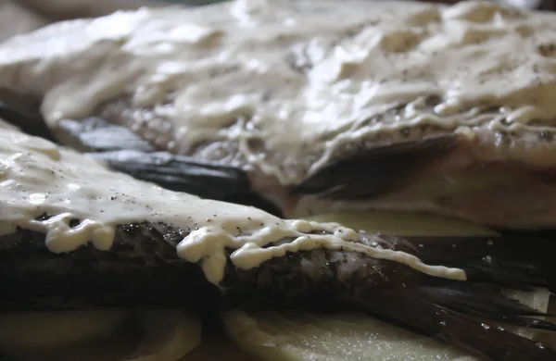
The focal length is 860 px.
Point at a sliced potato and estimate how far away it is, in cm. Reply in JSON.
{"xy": [405, 224], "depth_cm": 27.2}
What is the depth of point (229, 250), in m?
0.23
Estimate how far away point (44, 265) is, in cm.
21.8
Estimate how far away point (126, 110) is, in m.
0.32
